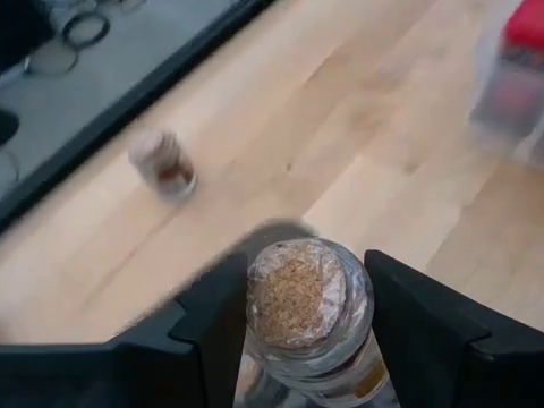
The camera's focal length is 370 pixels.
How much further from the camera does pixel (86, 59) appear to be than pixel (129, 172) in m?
1.451
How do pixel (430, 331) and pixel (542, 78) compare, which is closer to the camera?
pixel (430, 331)
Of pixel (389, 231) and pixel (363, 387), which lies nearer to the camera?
pixel (363, 387)
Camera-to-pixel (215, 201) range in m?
0.309
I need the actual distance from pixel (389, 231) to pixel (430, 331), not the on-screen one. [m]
0.216
